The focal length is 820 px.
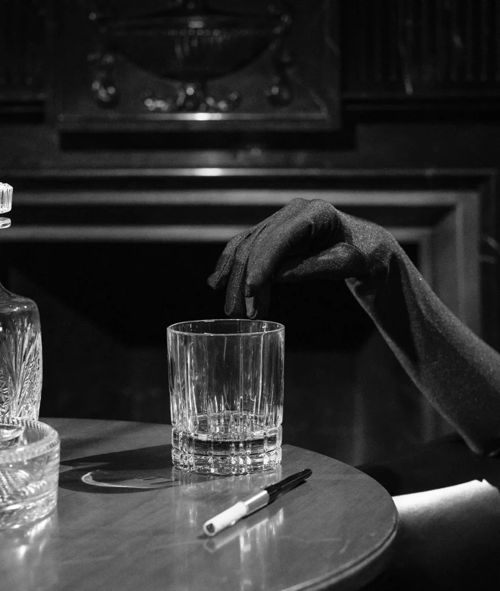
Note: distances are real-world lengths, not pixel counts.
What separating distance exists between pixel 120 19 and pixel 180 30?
140mm

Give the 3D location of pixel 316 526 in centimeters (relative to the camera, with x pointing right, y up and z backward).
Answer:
(5, -16, -56)

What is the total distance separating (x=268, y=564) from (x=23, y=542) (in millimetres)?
159

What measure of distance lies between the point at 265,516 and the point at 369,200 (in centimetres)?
141

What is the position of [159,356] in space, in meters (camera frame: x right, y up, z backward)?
(-0.25, -0.16, -2.20)

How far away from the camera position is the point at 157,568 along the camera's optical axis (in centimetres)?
49

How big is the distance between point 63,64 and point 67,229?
0.39 metres

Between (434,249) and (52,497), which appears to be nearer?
(52,497)

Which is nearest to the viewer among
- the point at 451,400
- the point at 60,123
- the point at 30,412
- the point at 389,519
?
the point at 389,519

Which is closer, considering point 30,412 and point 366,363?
point 30,412

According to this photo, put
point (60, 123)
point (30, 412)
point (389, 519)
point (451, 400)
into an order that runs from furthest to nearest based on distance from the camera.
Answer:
point (60, 123)
point (451, 400)
point (30, 412)
point (389, 519)

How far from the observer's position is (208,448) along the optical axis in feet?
2.20

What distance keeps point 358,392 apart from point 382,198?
54 cm

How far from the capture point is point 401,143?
6.30ft

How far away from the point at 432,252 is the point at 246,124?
544 millimetres

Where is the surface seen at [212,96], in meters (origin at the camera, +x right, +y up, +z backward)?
(-0.09, 0.46, -1.89)

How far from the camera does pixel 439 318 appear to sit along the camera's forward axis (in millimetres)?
940

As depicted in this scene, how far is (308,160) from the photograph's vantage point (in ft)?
6.25

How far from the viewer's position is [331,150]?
1.92 m

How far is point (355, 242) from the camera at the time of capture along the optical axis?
861 millimetres

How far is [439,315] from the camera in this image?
3.08 ft

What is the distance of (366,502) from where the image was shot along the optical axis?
0.61m

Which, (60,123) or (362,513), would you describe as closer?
(362,513)
